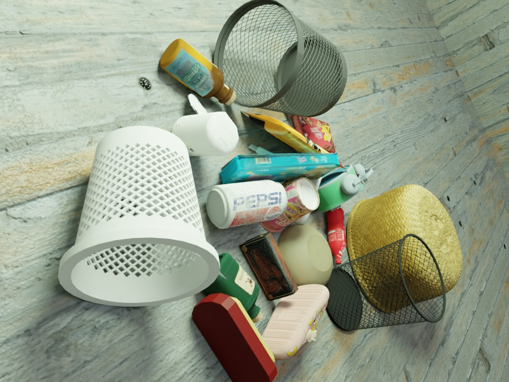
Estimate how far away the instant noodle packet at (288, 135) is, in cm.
107.4
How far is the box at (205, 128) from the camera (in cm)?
89.2
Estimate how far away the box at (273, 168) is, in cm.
96.3
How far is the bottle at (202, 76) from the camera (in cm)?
95.0
